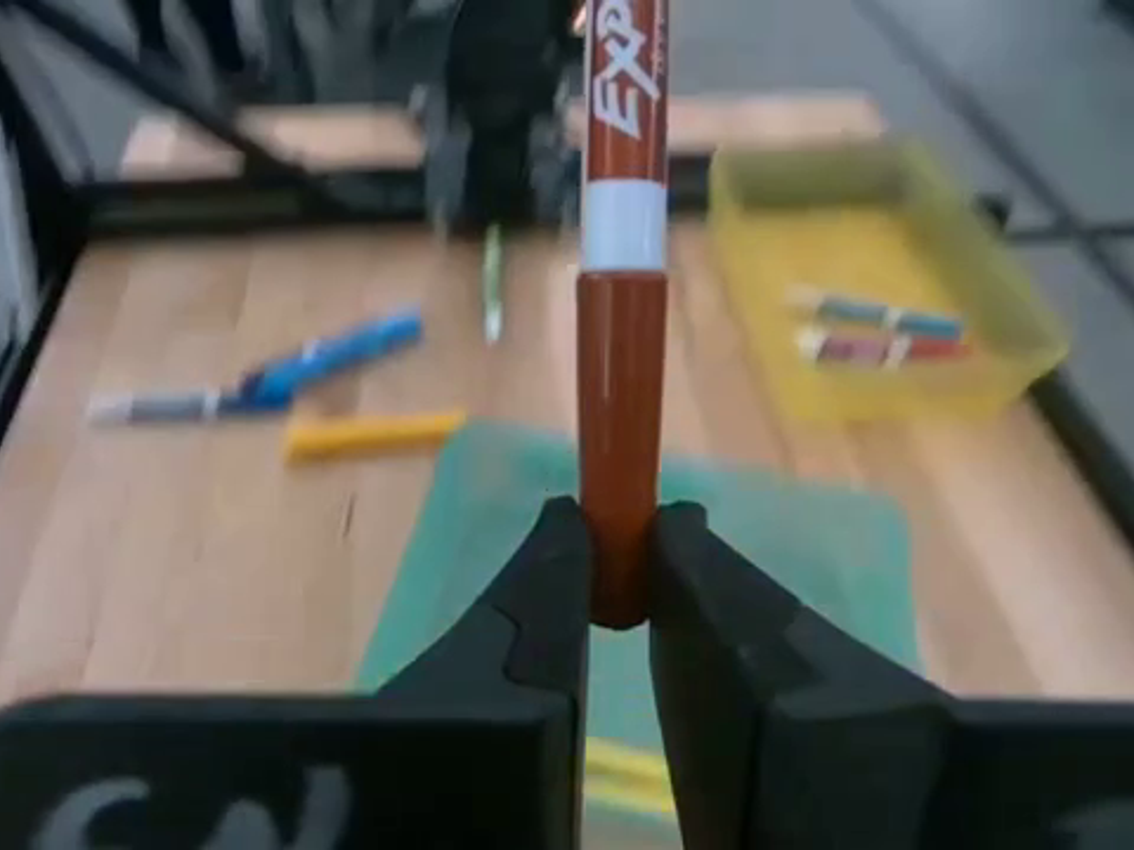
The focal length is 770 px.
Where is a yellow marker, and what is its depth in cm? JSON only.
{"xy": [320, 437], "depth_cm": 49.4}
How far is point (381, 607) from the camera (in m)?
0.435
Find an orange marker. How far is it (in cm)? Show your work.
Pixel: (624, 180)
Edge pixels: (577, 312), (664, 314)
Size in pixels = sqrt((664 - 577)^2 + (314 - 312)^2) = 87 px
Real size ≈ 1.1 cm
Distance = focal length * real size / size in pixels = 770 * 1.1 / 87 = 9.7 cm
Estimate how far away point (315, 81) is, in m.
1.970
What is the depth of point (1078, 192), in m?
2.277
